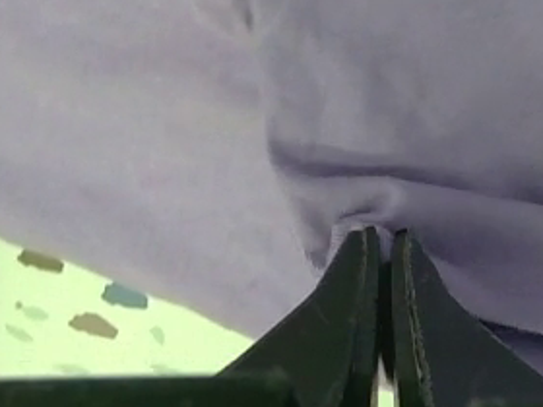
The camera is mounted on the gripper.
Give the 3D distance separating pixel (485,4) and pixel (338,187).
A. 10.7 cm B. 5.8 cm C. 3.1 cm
B. 5.8 cm
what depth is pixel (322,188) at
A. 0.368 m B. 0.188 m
B. 0.188 m
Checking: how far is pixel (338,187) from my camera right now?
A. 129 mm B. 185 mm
B. 185 mm
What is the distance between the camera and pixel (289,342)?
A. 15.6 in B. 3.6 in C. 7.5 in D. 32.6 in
B. 3.6 in
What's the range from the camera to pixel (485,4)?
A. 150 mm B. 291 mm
A. 150 mm
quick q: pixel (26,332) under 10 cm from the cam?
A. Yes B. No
B. No
